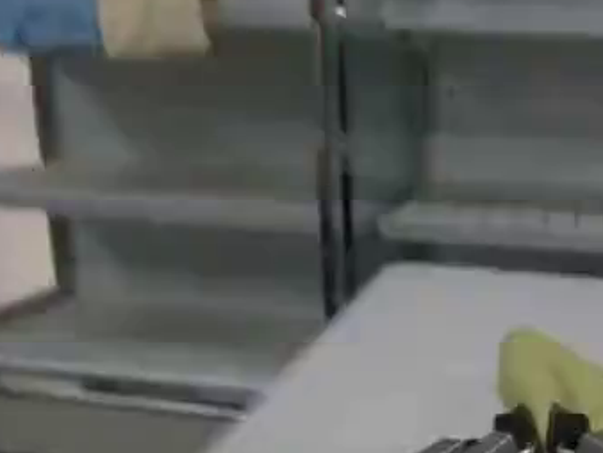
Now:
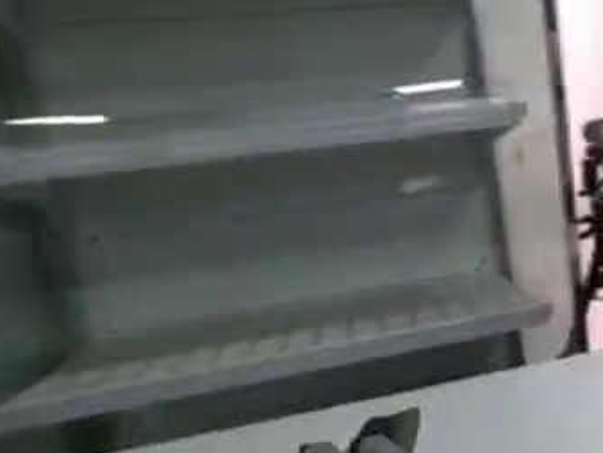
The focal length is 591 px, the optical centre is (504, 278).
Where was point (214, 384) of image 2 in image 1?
[551, 243]
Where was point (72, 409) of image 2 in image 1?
[439, 233]
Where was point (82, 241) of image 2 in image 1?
[444, 93]
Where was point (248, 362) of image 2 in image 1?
[583, 232]
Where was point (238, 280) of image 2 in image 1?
[559, 156]
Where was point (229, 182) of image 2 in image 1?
[576, 61]
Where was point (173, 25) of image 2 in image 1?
out of view
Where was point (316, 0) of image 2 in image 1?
out of view
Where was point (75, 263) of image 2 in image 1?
[434, 110]
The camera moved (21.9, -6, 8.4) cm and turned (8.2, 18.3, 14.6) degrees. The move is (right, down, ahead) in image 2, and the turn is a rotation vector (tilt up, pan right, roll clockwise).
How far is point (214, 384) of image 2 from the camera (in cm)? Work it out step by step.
Match in image 1: (551, 243)
Lens distortion: small
Without the rotation = (551, 243) rotated by (-8.2, -18.3, -14.6) degrees = (361, 341)
Disparity in x = 361 - 214 = 147 px
Pixels from centre = 361 - 504 = -143 px
Depth = (focal length * move right - pixels from centre * move ahead) / disparity = (591 * 21.9 - (-143) * 8.4) / 147 = (12942.9 - (-1201.2)) / 147 = 14144.1 / 147 = 96.2 cm
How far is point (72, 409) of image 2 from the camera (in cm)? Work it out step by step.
Match in image 1: (439, 233)
Lens distortion: too large to triangulate
Depth ≈ 89.2 cm
